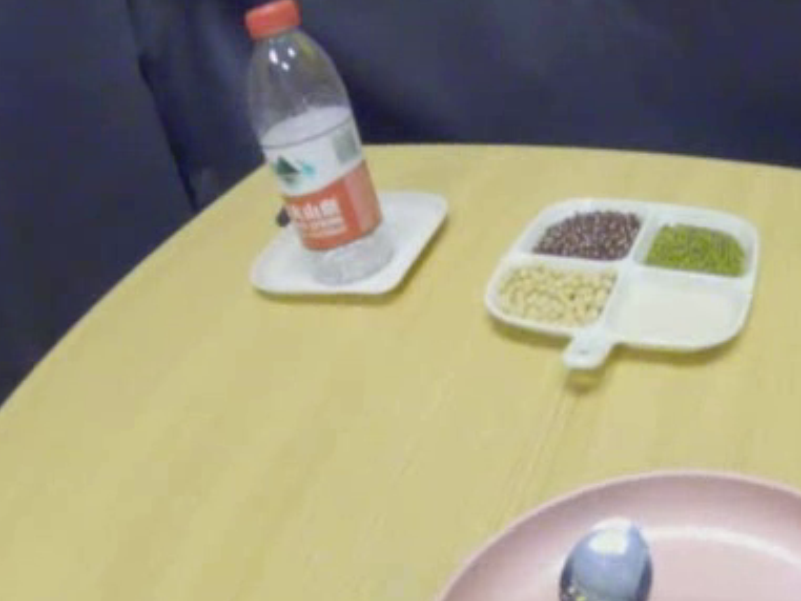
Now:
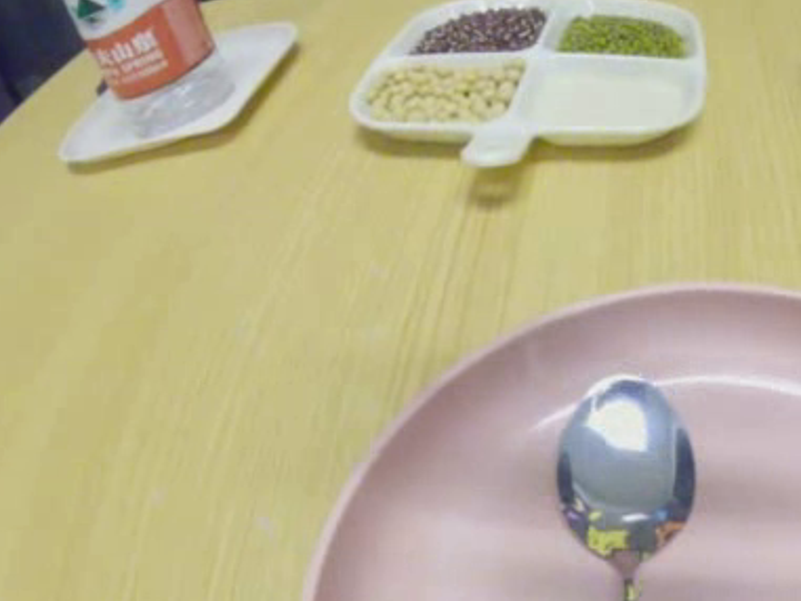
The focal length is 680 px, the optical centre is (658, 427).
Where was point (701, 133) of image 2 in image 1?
[741, 345]
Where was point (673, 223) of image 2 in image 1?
[707, 421]
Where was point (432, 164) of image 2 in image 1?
[541, 353]
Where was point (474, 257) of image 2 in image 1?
[561, 433]
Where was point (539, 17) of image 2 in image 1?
[635, 224]
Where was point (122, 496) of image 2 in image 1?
[284, 559]
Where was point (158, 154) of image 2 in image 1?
[332, 301]
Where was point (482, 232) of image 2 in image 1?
[570, 414]
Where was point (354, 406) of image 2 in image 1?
[464, 528]
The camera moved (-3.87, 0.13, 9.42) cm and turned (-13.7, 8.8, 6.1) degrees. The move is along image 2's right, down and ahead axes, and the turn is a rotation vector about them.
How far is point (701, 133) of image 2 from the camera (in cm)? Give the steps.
Same point in image 1: (741, 345)
Lens distortion: too large to triangulate
Estimated depth ~ 27.6 cm
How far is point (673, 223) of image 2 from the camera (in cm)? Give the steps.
Same point in image 1: (707, 421)
Lens distortion: too large to triangulate
Estimated depth ~ 24.4 cm
